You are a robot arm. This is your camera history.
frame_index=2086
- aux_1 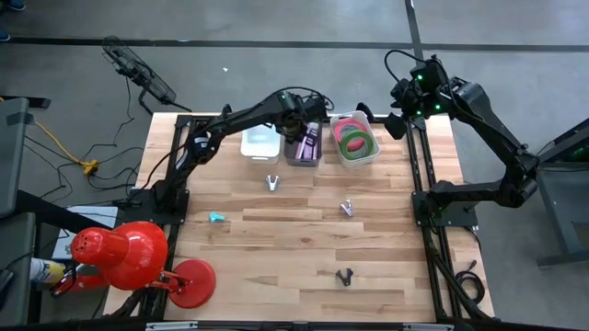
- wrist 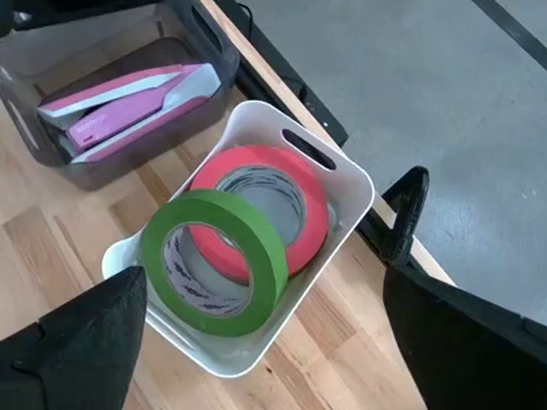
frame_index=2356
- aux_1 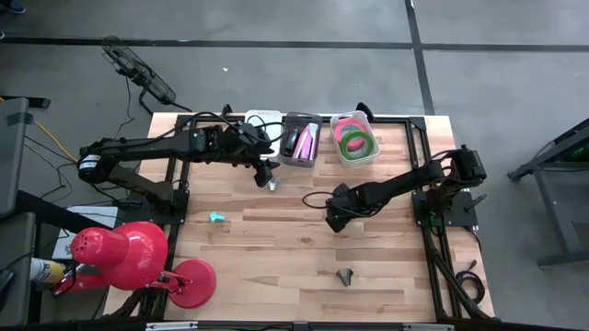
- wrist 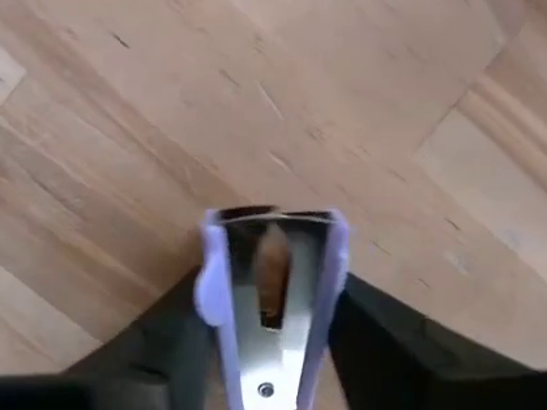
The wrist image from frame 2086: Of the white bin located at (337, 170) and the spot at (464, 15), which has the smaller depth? The white bin located at (337, 170).
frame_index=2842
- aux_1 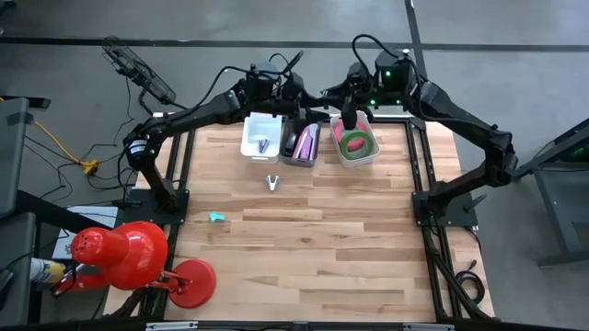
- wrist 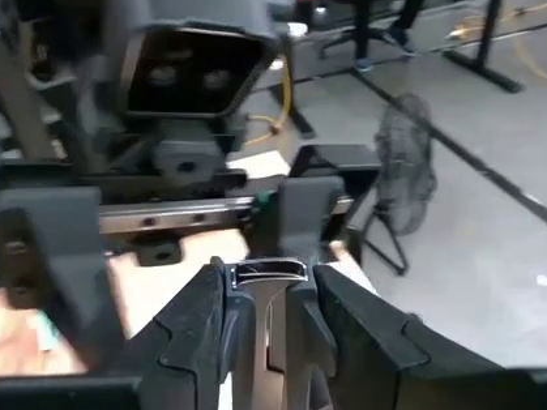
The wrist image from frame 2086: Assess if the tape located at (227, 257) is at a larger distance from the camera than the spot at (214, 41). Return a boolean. False
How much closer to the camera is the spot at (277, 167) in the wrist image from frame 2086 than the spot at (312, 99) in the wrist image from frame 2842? 263.6cm.
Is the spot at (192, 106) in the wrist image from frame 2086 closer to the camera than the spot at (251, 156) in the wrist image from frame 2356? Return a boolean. False
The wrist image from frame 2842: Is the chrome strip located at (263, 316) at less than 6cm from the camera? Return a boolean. False
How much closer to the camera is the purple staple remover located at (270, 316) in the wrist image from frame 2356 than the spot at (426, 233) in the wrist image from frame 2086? 126.2cm.
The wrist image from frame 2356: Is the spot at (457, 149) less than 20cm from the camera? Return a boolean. True
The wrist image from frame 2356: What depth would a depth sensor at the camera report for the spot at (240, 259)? About 8.8cm.
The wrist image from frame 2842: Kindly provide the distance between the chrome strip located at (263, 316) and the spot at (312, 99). About 301.9cm.
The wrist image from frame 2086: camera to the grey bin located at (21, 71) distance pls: About 39.1cm.
